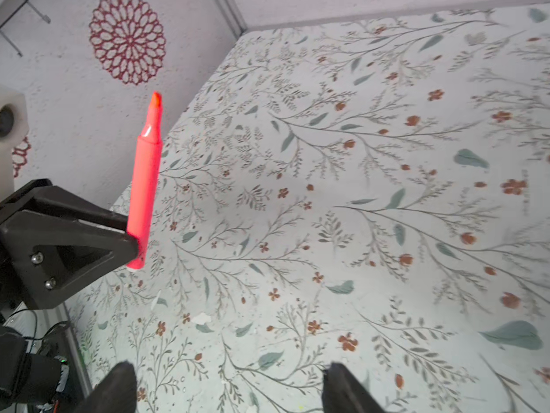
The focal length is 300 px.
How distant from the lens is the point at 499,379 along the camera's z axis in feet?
0.802

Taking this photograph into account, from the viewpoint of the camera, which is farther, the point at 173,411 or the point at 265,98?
the point at 265,98

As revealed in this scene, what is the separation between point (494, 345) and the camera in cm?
25.5

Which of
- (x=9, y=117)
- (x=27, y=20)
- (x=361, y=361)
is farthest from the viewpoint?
(x=27, y=20)

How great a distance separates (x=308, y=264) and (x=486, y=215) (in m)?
0.171

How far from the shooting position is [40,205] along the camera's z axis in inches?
7.48

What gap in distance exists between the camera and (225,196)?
1.553ft

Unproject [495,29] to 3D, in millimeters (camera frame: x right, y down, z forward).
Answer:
(261, -200, 406)

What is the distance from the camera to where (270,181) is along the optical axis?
44.6 centimetres

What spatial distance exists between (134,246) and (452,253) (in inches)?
10.92

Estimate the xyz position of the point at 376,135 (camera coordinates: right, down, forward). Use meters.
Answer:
(0.126, -0.084, 0.404)

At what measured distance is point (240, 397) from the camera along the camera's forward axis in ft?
1.018

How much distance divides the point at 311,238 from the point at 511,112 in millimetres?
235

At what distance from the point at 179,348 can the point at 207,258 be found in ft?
0.390

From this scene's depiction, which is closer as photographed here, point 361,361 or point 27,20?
point 361,361

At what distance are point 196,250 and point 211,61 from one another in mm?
552

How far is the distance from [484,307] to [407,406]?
0.320ft

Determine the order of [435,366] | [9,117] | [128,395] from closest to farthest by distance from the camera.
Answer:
[128,395] < [9,117] < [435,366]

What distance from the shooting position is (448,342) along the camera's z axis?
26.7 cm

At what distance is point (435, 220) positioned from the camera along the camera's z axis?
321 millimetres

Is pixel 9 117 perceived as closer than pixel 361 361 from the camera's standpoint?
Yes

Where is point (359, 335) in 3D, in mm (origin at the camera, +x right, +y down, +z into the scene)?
(77, 115, 295)

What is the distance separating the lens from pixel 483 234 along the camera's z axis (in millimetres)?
297
